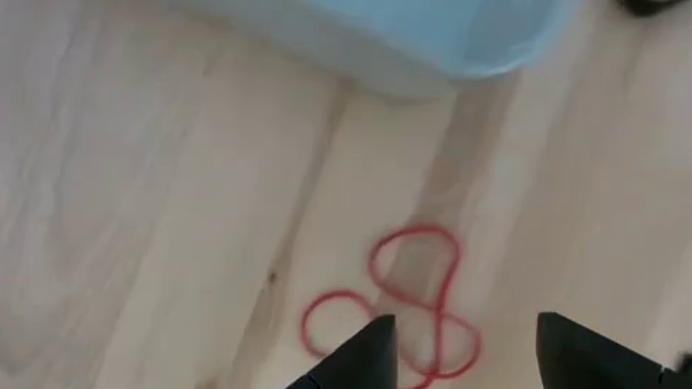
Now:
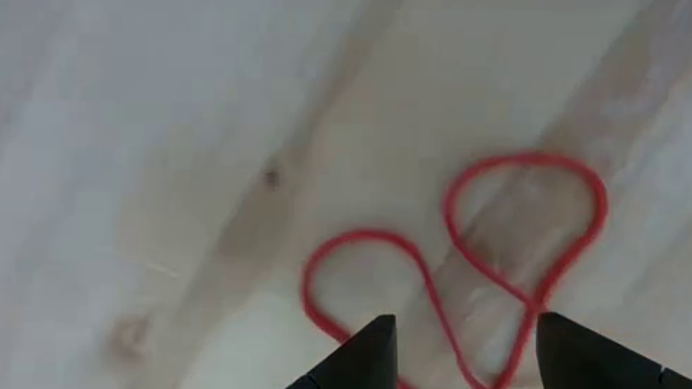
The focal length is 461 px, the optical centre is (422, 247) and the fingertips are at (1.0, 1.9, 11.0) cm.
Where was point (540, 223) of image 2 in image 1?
[426, 265]
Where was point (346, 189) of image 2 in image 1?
[314, 273]
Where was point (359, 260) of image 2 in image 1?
[330, 312]
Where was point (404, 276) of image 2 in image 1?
[358, 314]
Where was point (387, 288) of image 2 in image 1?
[350, 324]
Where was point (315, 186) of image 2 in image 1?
[297, 276]
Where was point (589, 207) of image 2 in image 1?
[450, 249]
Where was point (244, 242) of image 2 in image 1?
[263, 319]
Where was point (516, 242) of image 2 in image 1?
[417, 278]
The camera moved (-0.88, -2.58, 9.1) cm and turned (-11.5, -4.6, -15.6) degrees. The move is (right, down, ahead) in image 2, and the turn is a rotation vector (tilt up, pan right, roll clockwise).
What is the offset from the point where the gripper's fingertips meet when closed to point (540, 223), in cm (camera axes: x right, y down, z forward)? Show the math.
Same point in image 1: (426, 265)
Lens distortion: small
Corrected for the turn = (426, 265) rotated by (11.5, 4.6, 15.6) degrees = (471, 178)
Disparity in x = 471 − 540 = -69 px
Pixels from centre = 471 − 422 = 49 px
Depth = (focal length × move right − pixels from centre × move ahead) ÷ disparity = (461 × (-0.88) − 49 × 9.1) ÷ (-69) = (-405.68 − 445.9) ÷ (-69) = -851.58 ÷ (-69) = 12.3 cm
Right of the camera = (x − centre x) × depth ÷ focal length = (540 − 422) × 12.3 ÷ 461 = 3.1 cm
Down from the camera = (y − centre y) × depth ÷ focal length = (223 − 247) × 12.3 ÷ 461 = -0.6 cm
From the fingertips = (right, down, depth) − fingertips = (3.1, -0.6, 12.3) − (1.0, 1.9, 11.0) = (2.1, -2.5, 1.3) cm
Between the fingers? no
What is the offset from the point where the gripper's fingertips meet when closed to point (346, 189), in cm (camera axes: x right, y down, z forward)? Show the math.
Same point in image 1: (314, 273)
Lens distortion: small
Corrected for the turn = (314, 273) rotated by (11.5, 4.6, 15.6) degrees = (360, 156)
Disparity in y = 156 − 189 = -33 px
Pixels from centre = 156 − 247 = -91 px
Depth = (focal length × move down − pixels from centre × move ahead) ÷ disparity = (461 × (-2.58) − (-91) × 9.1) ÷ (-33) = (-1189.38 − (-828.1)) ÷ (-33) = -361.28 ÷ (-33) = 10.9 cm
Right of the camera = (x − centre x) × depth ÷ focal length = (346 − 422) × 10.9 ÷ 461 = -1.8 cm
Down from the camera = (y − centre y) × depth ÷ focal length = (189 − 247) × 10.9 ÷ 461 = -1.4 cm
From the fingertips = (right, down, depth) − fingertips = (-1.8, -1.4, 10.9) − (1.0, 1.9, 11.0) = (-2.8, -3.3, -0.1) cm
Between the fingers? no
